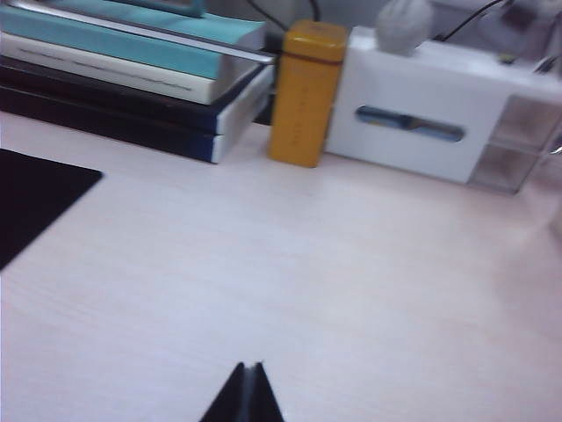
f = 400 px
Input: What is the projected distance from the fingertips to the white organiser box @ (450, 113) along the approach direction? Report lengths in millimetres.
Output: That'd be 359 millimetres.
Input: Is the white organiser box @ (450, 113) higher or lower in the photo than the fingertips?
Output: In the photo, the white organiser box @ (450, 113) appears higher than the fingertips.
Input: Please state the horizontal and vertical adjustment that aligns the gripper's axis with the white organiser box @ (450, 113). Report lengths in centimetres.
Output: Move 17.6 centimetres to the right and 5.4 centimetres down.
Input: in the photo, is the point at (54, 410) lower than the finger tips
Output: Yes.
